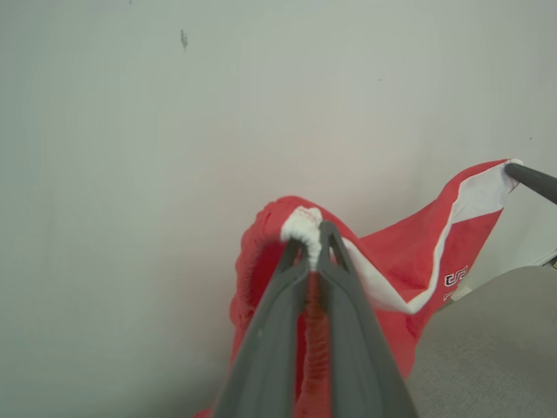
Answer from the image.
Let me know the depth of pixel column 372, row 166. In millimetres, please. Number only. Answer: 251
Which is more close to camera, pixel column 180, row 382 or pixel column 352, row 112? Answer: pixel column 352, row 112
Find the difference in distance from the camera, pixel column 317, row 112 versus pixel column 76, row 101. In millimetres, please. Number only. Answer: 60
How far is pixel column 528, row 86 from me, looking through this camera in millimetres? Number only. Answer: 317
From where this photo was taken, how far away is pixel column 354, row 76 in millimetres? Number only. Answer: 199
